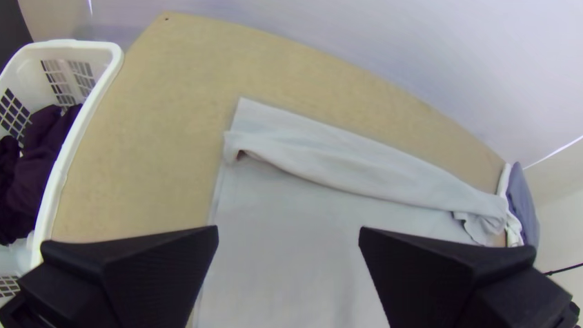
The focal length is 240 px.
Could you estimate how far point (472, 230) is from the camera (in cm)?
38.0

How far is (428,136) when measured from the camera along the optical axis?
0.437 meters

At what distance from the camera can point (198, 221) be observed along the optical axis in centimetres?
24.6

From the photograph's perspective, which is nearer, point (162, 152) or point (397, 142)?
point (162, 152)

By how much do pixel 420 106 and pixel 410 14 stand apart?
0.213 metres

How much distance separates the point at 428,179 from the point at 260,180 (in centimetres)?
28.0

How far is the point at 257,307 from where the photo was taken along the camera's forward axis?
22.9 cm

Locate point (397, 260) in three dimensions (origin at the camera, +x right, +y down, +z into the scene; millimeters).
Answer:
(38, 34, 74)

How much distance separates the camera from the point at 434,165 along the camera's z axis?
0.412 m

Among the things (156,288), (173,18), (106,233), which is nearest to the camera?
(156,288)

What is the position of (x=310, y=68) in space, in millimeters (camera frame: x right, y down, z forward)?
(33, -168, 392)

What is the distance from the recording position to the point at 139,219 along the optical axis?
0.223 m

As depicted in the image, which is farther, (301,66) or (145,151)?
(301,66)

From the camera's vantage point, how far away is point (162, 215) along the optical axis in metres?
0.235

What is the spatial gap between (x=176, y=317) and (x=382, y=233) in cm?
8.4

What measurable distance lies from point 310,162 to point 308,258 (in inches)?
4.65

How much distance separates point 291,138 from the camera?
0.323 meters

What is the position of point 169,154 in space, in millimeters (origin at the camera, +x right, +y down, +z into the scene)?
(-148, -13, 263)

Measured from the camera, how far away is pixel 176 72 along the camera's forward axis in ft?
1.008

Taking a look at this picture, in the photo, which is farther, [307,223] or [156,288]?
[307,223]

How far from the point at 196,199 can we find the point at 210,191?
20 mm

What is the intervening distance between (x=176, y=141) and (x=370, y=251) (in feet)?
0.851

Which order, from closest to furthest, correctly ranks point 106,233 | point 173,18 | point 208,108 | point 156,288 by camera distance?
point 156,288 < point 106,233 < point 208,108 < point 173,18
